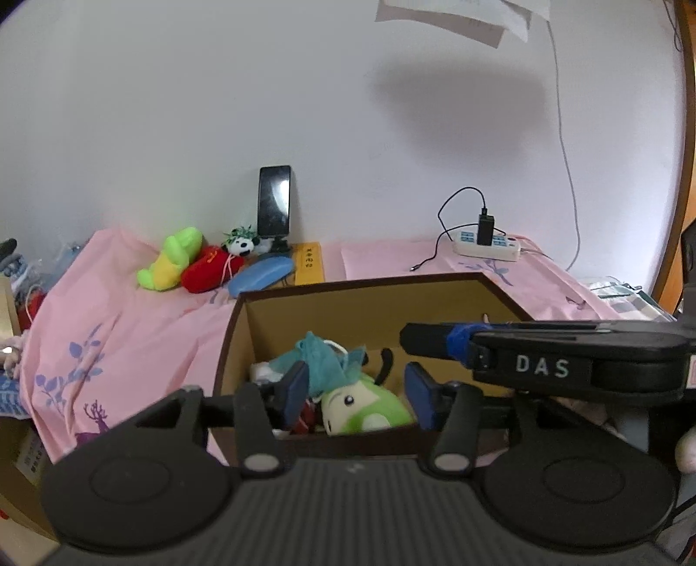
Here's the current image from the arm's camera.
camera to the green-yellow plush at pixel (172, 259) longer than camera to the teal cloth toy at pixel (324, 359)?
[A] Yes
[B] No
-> [A] Yes
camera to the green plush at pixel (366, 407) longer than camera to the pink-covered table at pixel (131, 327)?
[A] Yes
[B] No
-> [B] No
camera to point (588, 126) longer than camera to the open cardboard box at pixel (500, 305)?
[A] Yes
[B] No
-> [A] Yes
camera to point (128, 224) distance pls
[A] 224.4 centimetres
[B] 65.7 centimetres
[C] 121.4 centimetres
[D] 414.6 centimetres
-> [B] 65.7 centimetres
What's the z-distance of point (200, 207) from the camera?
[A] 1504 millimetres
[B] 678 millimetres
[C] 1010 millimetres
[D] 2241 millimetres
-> [B] 678 millimetres
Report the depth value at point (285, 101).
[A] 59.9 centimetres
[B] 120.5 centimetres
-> [A] 59.9 centimetres
